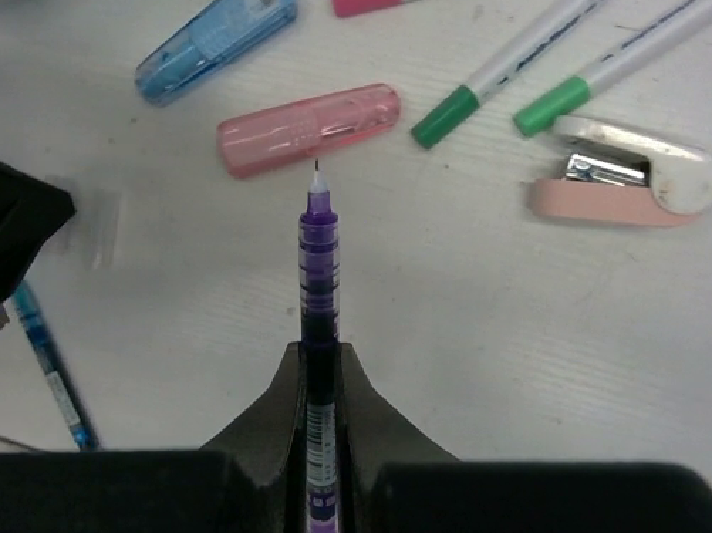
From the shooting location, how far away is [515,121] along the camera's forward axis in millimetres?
252

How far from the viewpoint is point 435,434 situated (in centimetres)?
27.2

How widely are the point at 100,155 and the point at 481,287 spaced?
199mm

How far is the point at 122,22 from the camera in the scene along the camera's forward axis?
0.269 metres

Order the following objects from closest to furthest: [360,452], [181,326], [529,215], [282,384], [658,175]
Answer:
[360,452] < [282,384] < [658,175] < [529,215] < [181,326]

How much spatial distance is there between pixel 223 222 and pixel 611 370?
0.641 feet

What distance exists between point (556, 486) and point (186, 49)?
10.38 inches

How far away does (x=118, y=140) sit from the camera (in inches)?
10.83

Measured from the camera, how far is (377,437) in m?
0.083

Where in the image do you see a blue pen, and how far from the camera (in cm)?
(49, 368), 28.5 cm

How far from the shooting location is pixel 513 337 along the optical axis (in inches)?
10.36

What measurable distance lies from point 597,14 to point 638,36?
0.064ft

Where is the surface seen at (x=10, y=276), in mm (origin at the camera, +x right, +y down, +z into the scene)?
(-139, 4, 216)

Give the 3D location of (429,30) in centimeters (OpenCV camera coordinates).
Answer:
(3.3, -10.6, 25.3)

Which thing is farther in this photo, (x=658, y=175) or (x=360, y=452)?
(x=658, y=175)

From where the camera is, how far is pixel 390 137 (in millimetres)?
260

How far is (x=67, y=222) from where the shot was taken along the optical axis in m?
0.283

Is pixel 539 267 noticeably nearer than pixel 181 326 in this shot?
Yes

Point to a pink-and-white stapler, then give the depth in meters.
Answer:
(624, 176), 0.230 meters

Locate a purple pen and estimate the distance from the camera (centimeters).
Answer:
[319, 233], 12.9 centimeters
